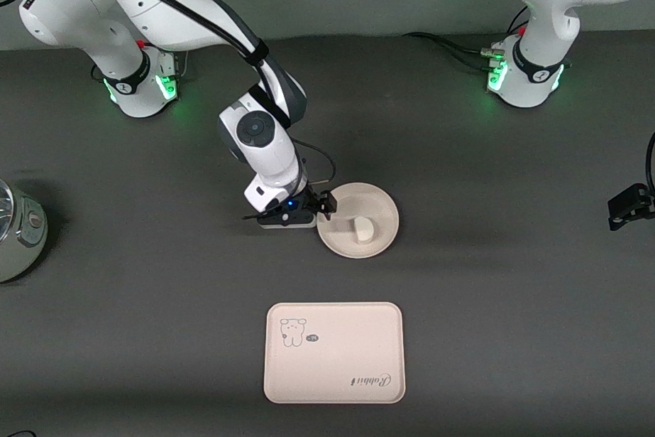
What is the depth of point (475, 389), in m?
0.98
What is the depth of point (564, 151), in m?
1.18
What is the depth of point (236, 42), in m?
0.78
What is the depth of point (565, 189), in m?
1.14
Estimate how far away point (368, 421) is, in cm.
97.5
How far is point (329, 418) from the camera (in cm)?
98.2
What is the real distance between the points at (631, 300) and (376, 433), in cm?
64.1
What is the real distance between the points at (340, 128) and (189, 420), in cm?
79.3
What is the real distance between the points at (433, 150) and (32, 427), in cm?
113.2
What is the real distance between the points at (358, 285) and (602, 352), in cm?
54.5
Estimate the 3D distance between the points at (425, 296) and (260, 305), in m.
0.38
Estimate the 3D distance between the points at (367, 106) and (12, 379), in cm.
107.6
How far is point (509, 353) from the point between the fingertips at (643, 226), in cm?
42.6
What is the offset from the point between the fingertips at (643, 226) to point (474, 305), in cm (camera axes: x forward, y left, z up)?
37.5, 12.3, -16.2
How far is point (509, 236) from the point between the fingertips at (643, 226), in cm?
42.8
